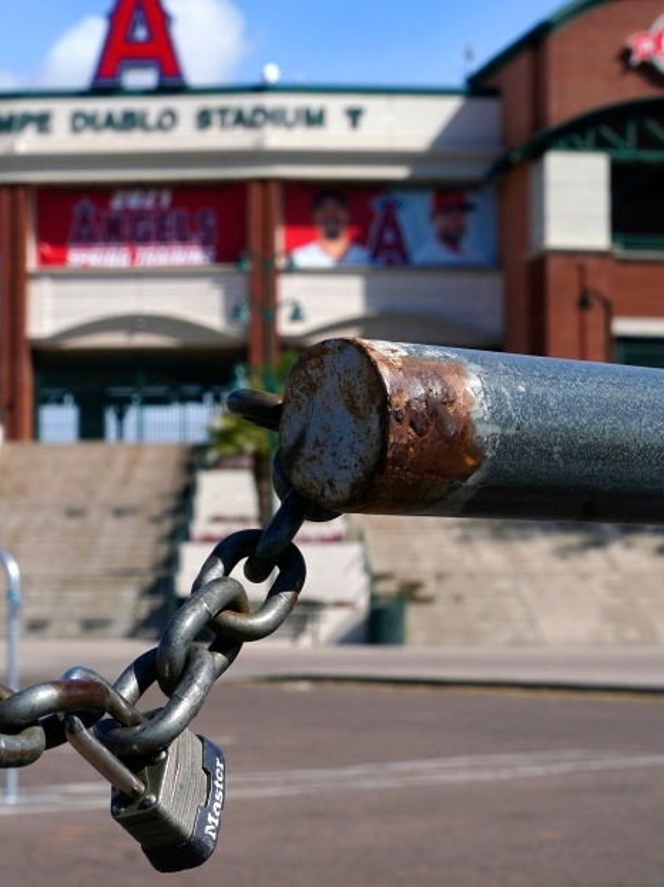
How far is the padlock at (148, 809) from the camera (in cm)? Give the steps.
Edge pixels: (76, 750), (221, 750)
True size ≈ 12.5 cm
Apparent size = 221 - 76 = 145 px
Focal length ≈ 1680 px
Depth = focal length · true size / apparent size = 1680 · 12.5 / 145 = 144.8 cm
